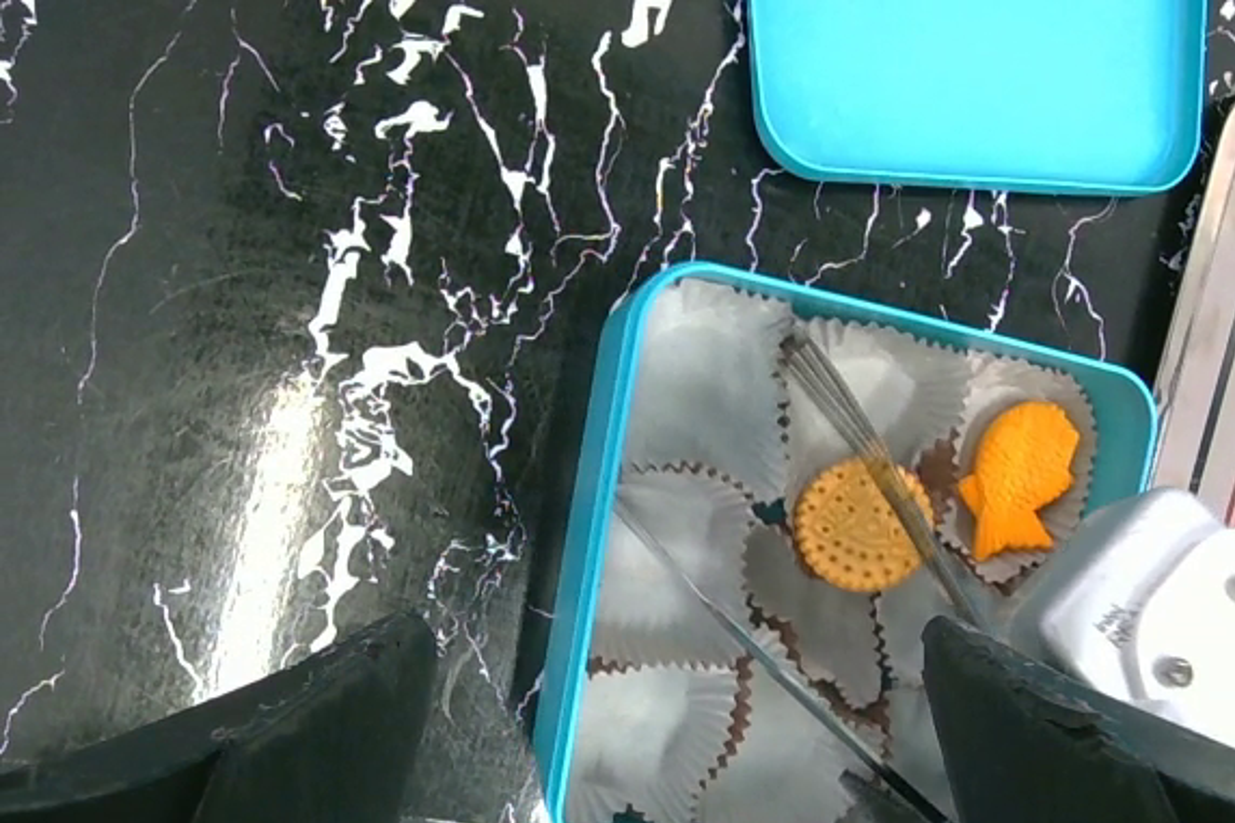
**Question:** If this photo were turned upside down, which would then appear lower in it: the round orange cookie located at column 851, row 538 or the paper cup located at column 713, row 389? Format: JSON
**Answer:** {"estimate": "the paper cup"}

**Question:** With a dark bar growing down from the image's top, would the round orange cookie stay uncovered longer than the paper cup? Format: JSON
**Answer:** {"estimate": "yes"}

**Question:** For someone behind the camera facing the same way, is the round orange cookie on their left-hand side? Format: JSON
**Answer:** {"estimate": "no"}

